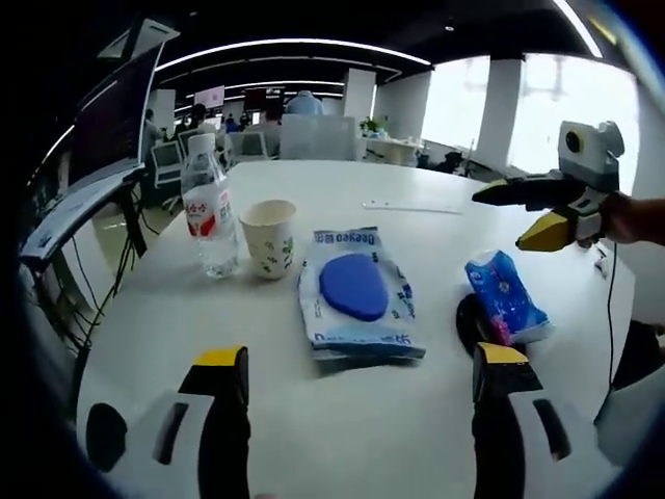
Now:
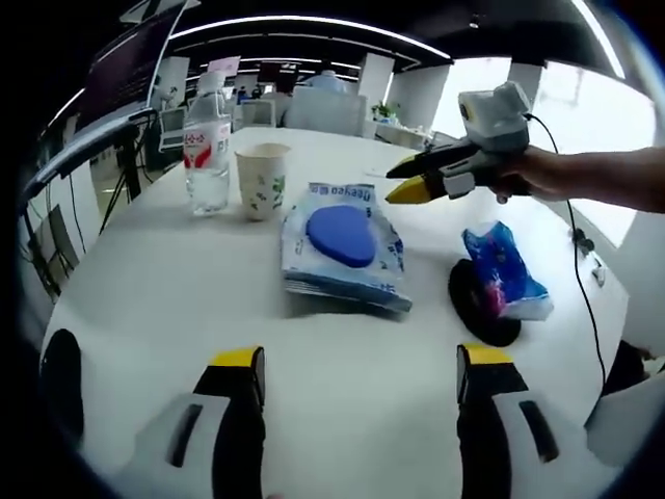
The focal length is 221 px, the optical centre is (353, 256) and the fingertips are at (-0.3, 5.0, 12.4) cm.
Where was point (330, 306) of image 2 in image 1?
[352, 363]
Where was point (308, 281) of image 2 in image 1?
[332, 348]
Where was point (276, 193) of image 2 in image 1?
[286, 254]
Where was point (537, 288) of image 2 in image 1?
[538, 315]
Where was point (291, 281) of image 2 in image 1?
[318, 351]
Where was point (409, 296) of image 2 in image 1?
[422, 343]
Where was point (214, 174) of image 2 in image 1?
[221, 239]
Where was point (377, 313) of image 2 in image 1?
[393, 362]
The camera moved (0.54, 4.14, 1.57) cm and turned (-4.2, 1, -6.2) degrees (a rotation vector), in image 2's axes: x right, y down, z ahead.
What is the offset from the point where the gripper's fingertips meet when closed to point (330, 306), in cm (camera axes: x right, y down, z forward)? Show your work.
Match in image 1: (352, 363)
Lens distortion: too large to triangulate
Depth by eye ≈ 17.2 cm
Right of the camera = (x - centre x) × depth / focal length = (330 - 353) × 17.2 / 221 = -1.8 cm
Down from the camera = (y - centre y) × depth / focal length = (306 - 256) × 17.2 / 221 = 3.9 cm
From the fingertips = (right, down, depth) - fingertips = (-1.8, 3.9, 17.2) - (-0.3, 5.0, 12.4) = (-1.5, -1.1, 4.8) cm
Would the fingertips close on that exact spot? no
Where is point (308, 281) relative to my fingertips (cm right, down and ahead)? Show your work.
Match in image 1: (332, 348)
Lens distortion: too large to triangulate
Depth by eye ≈ 15.2 cm
Right of the camera = (x - centre x) × depth / focal length = (308 - 353) × 15.2 / 221 = -3.1 cm
Down from the camera = (y - centre y) × depth / focal length = (281 - 256) × 15.2 / 221 = 1.7 cm
From the fingertips = (right, down, depth) - fingertips = (-3.1, 1.7, 15.2) - (-0.3, 5.0, 12.4) = (-2.8, -3.3, 2.8) cm
Would the fingertips close on that exact spot? no
